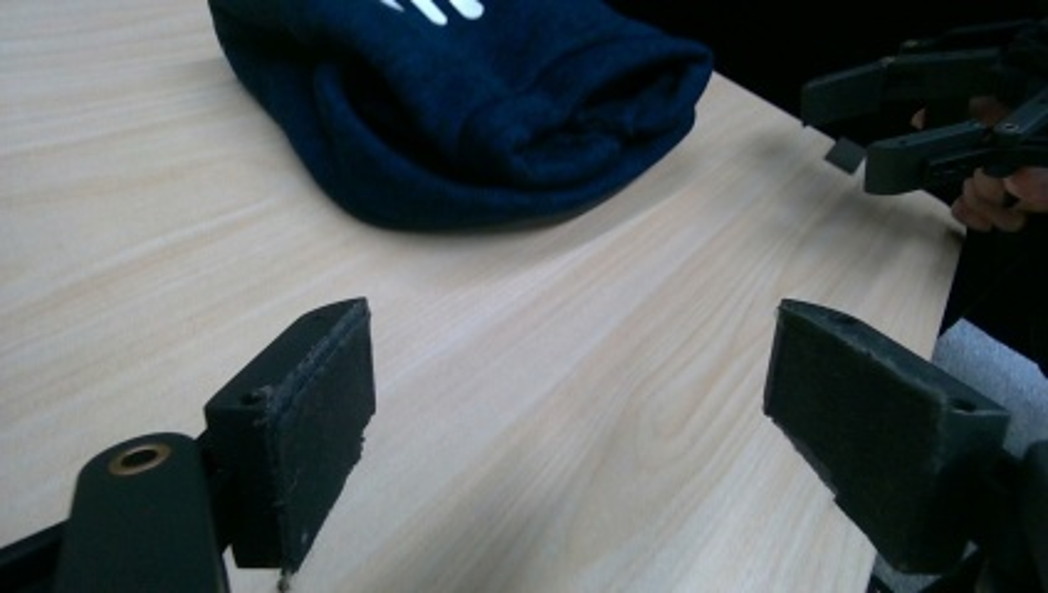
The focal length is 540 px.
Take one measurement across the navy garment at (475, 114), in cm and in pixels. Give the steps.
Actual size: about 19.2 cm
Opposite edges: (270, 114), (693, 114)
Apparent size = 693 - 270 = 423 px
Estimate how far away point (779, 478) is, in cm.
17.3
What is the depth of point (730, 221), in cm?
26.7
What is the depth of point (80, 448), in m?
0.127
